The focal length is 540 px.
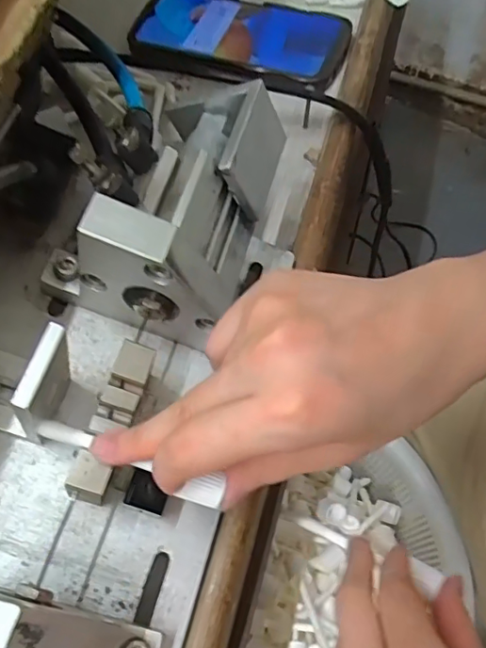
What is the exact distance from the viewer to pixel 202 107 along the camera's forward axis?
12.15 inches

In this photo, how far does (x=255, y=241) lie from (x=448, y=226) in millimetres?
1278

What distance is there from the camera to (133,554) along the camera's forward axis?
237 millimetres

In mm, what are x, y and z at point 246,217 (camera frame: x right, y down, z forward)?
(2, -54, 287)

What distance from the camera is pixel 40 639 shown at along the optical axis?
0.543ft

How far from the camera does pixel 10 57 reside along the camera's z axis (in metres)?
0.226

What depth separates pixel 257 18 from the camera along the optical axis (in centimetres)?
46.7

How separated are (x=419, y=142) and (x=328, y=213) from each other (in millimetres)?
1279

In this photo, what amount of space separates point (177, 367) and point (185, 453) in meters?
0.108

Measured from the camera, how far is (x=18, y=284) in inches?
11.01

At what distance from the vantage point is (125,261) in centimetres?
23.3

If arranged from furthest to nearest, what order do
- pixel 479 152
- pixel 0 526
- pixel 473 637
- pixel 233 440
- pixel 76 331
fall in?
pixel 479 152 → pixel 76 331 → pixel 0 526 → pixel 473 637 → pixel 233 440

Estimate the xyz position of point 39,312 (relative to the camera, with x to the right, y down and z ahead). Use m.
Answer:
(-0.102, -0.004, 0.276)

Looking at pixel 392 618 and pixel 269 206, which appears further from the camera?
pixel 269 206

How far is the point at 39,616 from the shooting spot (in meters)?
0.167

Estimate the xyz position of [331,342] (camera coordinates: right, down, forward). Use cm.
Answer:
(2.9, 0.7, 17.4)

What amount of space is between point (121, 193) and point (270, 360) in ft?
0.378

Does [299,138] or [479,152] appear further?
[479,152]

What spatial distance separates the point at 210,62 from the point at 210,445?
14.22 inches

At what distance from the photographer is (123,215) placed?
0.762 feet

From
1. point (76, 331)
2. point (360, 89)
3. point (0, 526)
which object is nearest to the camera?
point (0, 526)

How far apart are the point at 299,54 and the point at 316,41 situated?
0.021m

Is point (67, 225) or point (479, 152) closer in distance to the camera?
point (67, 225)
